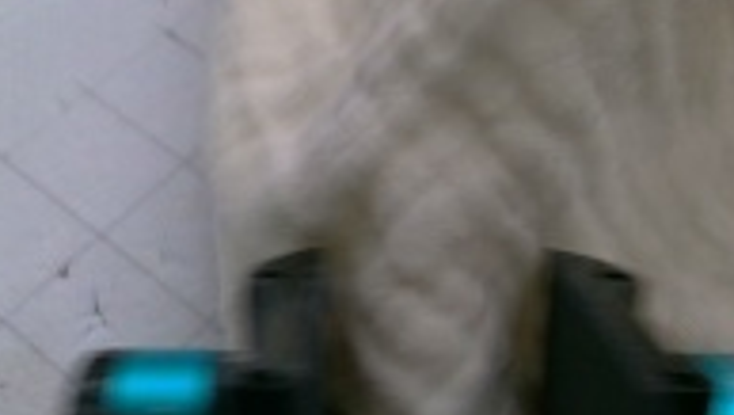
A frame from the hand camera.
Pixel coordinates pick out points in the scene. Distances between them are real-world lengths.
Distance from point (462,36) to point (431,291)? Use a full sentence. -> A straight line from point (431,291) to point (462,36) would be 3.6 centimetres long.
If I'm looking through this camera, how far away is point (298,218)? Use a full sentence. -> The distance between the lens and point (298,218) is 10.6 centimetres.
At what distance from the camera does point (401,397) appear? Use a full sentence. -> The z-distance from the camera to point (401,397) is 9.4 centimetres.
Is point (462,36) or point (66,226) the nearer one? Use a full sentence. -> Of point (462,36) and point (66,226), the lower depth value goes to point (462,36).
Has point (431,291) got more than 4 centimetres of space between it and the camera? True or false? -> True.
Guess how far point (732,302) is from the lens. Use a full sentence. -> The range from the camera to point (732,302) is 11.1 centimetres.
Point (367,165) — depth? Use a full sentence. -> The camera is separated from point (367,165) by 10.5 centimetres.
